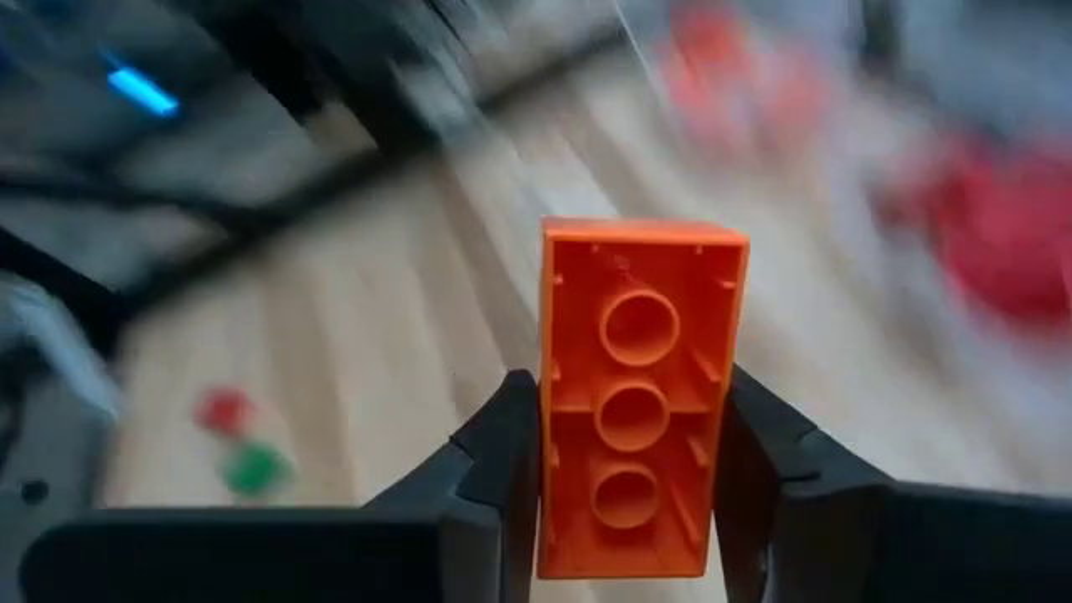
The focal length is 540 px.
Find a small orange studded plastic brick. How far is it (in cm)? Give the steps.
Location: (642, 277)
Endpoints: (541, 397), (722, 403)
Size in the image = sqrt((722 - 541)^2 + (403 - 397)^2) = 181 px
Actual size: about 2.9 cm
Distance from the camera = focal length * actual size / size in the image = 540 * 2.9 / 181 = 8.7 cm
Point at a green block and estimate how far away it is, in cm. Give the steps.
Location: (255, 471)
Endpoints: (231, 491), (274, 448)
Size in the image = sqrt((274 - 231)^2 + (491 - 448)^2) = 61 px
Actual size: about 4.6 cm
Distance from the camera = focal length * actual size / size in the image = 540 * 4.6 / 61 = 40.7 cm
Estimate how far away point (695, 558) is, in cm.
9.5
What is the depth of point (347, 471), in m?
0.39
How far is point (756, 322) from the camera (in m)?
0.34
